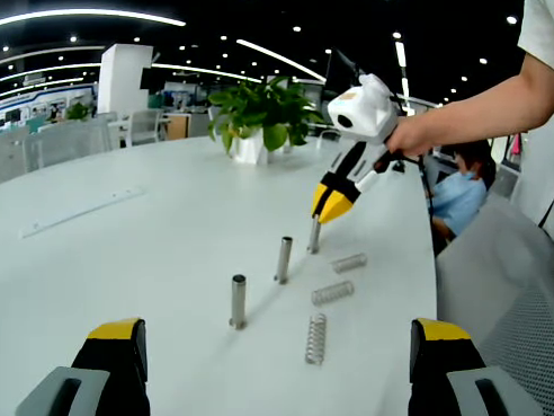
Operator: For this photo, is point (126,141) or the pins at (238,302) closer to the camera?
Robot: The pins at (238,302)
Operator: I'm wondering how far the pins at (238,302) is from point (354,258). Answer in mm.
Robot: 191 mm
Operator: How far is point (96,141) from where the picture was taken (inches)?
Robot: 32.4 in
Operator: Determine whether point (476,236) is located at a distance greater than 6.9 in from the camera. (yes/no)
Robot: Yes
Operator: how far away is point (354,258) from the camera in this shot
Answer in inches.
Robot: 12.4 in
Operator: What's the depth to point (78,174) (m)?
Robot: 0.547 m
